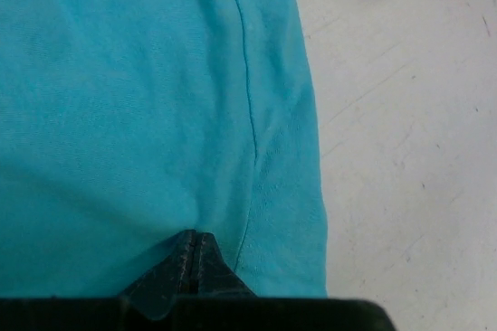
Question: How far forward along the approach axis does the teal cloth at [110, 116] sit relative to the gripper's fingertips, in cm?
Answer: 2.6 cm

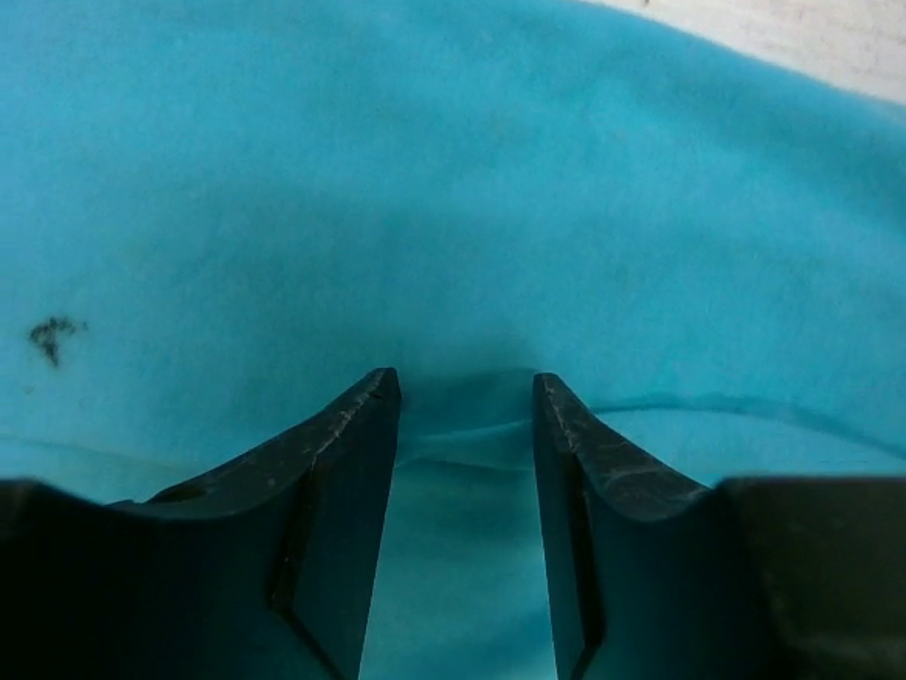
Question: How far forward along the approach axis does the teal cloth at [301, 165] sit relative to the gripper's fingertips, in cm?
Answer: 3.9 cm

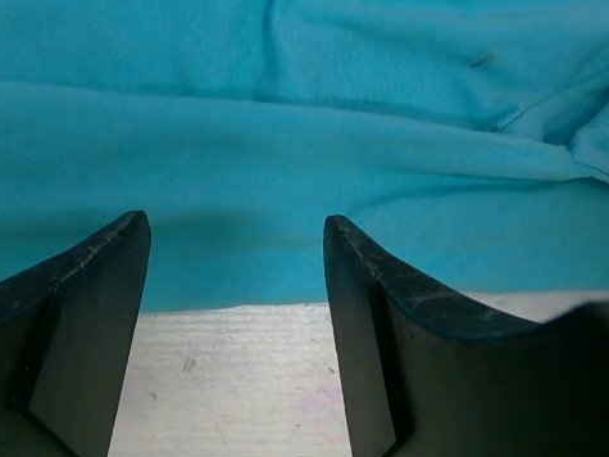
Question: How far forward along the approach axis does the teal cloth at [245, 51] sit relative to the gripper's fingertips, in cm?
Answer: 8.7 cm

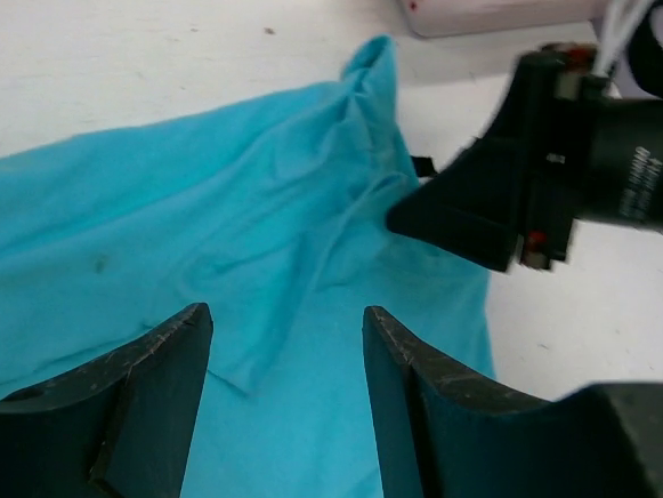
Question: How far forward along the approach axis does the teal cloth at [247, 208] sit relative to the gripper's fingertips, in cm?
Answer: 12.5 cm

